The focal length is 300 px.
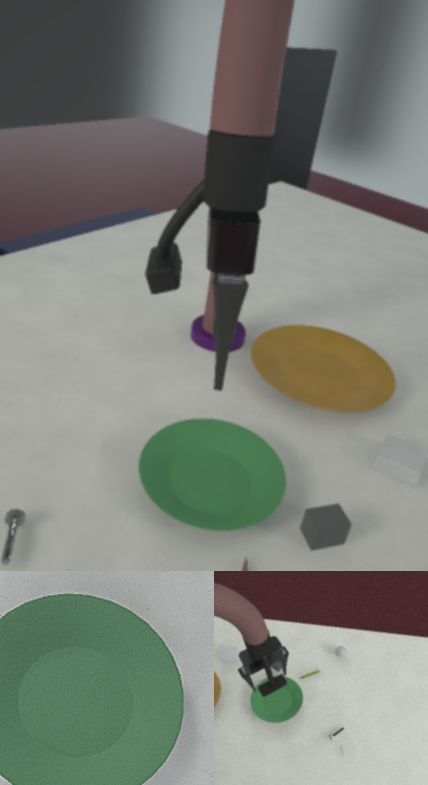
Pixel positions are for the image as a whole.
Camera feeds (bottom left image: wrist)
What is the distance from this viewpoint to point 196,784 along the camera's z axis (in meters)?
0.265

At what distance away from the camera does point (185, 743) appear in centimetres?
25.7

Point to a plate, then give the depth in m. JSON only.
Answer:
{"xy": [74, 699], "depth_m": 0.244}

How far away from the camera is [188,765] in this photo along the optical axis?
0.261 meters

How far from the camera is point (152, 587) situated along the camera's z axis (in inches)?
9.13
